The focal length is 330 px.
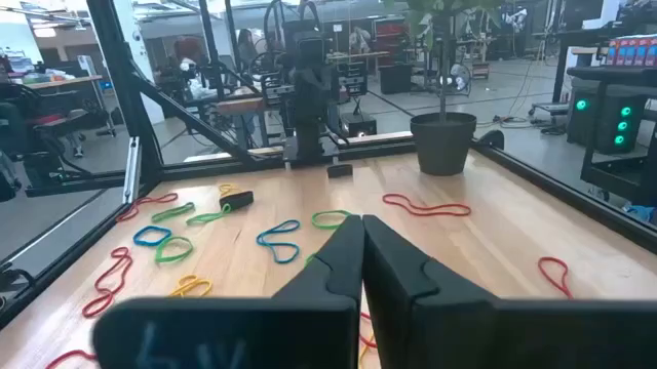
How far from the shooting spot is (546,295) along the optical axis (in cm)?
32.2

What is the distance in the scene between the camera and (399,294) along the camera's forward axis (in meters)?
0.068

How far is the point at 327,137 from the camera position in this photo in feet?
2.621

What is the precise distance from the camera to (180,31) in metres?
3.449

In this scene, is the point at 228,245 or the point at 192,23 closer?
the point at 228,245

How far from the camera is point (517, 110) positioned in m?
4.112

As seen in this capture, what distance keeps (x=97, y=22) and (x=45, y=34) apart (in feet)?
14.931

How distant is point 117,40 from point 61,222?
7.438 ft

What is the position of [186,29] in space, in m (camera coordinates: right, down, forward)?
(-1.467, -1.599, 3.450)

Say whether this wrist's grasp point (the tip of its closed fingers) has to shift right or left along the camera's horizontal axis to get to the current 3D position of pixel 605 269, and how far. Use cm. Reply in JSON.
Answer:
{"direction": "right", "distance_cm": 28.2}

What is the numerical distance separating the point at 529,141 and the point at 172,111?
3.458 meters

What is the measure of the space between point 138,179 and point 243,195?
0.265 metres

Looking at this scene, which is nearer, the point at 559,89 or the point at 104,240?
the point at 104,240

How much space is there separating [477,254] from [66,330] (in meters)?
0.458

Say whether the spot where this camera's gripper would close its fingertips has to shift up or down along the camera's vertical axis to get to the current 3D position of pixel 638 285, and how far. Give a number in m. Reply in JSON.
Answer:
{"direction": "down", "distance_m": 0.082}

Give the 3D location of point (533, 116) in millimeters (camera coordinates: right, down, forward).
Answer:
(2576, -831, 4144)

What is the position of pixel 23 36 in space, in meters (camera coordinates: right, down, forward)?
(-3.382, -1.628, 3.689)

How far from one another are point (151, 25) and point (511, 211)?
12.992ft

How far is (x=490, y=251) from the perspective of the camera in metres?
0.397

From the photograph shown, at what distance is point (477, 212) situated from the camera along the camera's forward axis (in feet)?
1.598

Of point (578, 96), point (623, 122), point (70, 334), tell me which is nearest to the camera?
point (70, 334)

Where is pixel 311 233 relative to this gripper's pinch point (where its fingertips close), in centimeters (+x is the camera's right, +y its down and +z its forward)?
(-3.3, 5.4, 37.0)

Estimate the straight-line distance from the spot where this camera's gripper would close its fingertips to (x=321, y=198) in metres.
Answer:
0.477

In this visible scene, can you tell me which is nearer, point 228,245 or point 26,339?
point 26,339

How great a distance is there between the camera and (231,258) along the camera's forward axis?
1.435 feet

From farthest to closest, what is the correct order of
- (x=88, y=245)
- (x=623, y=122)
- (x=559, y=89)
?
1. (x=559, y=89)
2. (x=623, y=122)
3. (x=88, y=245)

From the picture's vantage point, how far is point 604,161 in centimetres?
233.5
